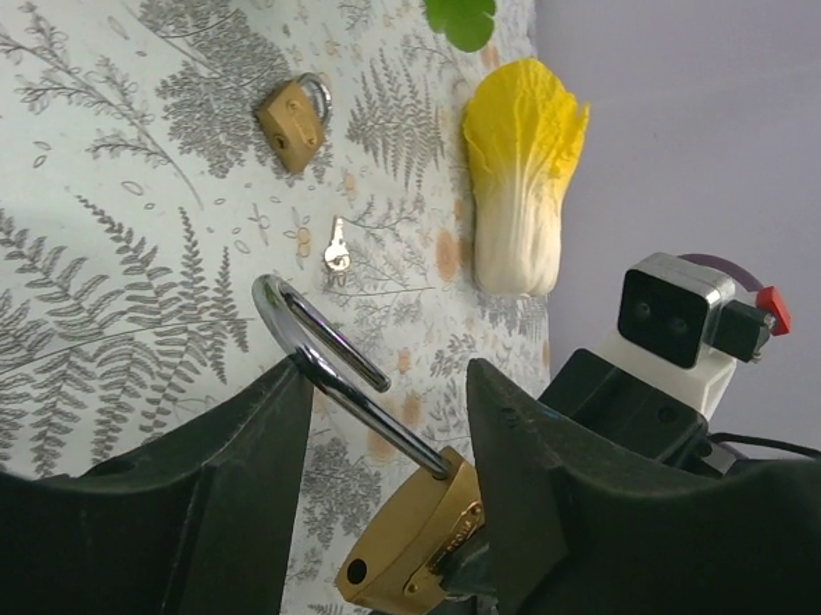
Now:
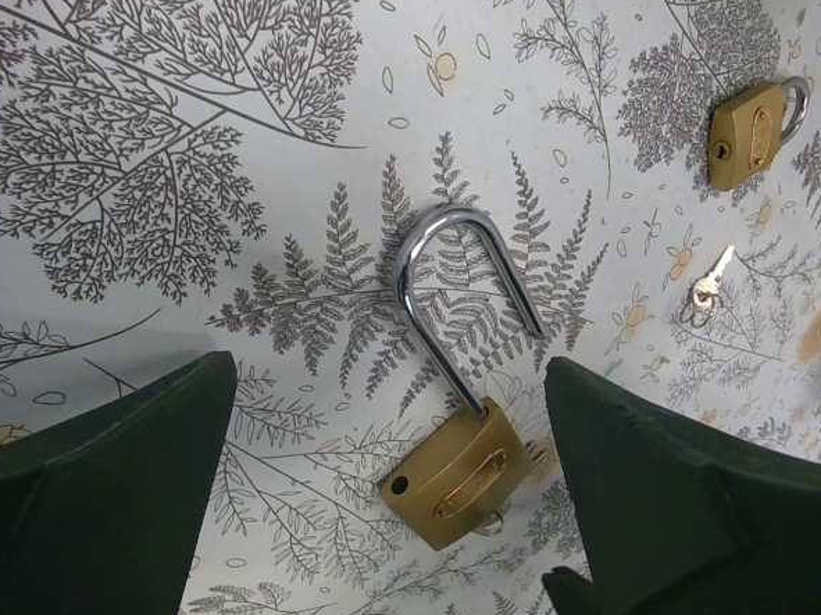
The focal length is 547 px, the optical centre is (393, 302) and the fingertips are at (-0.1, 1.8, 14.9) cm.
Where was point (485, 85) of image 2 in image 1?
[9, 142]
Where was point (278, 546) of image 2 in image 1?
out of view
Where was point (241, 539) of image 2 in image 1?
out of view
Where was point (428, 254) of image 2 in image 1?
[37, 319]
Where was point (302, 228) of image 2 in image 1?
out of view
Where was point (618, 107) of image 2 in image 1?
[167, 131]
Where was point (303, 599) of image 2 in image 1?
out of view
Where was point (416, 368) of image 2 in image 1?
[89, 435]
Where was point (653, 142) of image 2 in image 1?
[218, 151]
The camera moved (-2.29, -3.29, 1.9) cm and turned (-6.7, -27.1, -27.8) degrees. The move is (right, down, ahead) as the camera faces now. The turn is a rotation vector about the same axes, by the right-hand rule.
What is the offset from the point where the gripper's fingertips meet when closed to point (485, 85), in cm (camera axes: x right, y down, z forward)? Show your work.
In image 1: (9, 142)
Lens distortion: small
Corrected for the turn = (9, 142) rotated by (6.7, 27.1, 27.8) degrees = (413, 12)
Shift in y = 12 - 85 = -73 px
Pixels from centre = 12 - 302 = -290 px
Depth = (focal length * move down - pixels from centre * move ahead) / shift = (547 * (-3.29) - (-290) * 1.9) / (-73) = (-1799.63 - (-551)) / (-73) = -1248.63 / (-73) = 17.1 cm
Right of the camera = (x - centre x) * depth / focal length = (485 - 393) * 17.1 / 547 = 2.9 cm
Down from the camera = (y - centre y) * depth / focal length = (85 - 302) * 17.1 / 547 = -6.8 cm
From the fingertips = (right, down, depth) - fingertips = (2.9, -6.8, 17.1) - (-0.1, 1.8, 14.9) = (3.0, -8.6, 2.2) cm
Between the fingers? no
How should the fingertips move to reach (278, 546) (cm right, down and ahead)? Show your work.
In image 1: out of view, so can't triangulate
Depth ~ 19.9 cm
Right of the camera = (x - centre x) * depth / focal length = (278 - 393) * 19.9 / 547 = -4.2 cm
Down from the camera = (y - centre y) * depth / focal length = (546 - 302) * 19.9 / 547 = 8.9 cm
From the fingertips = (right, down, depth) - fingertips = (-4.2, 8.9, 19.9) - (-0.1, 1.8, 14.9) = (-4.1, 7.1, 5.0) cm
Between the fingers? no
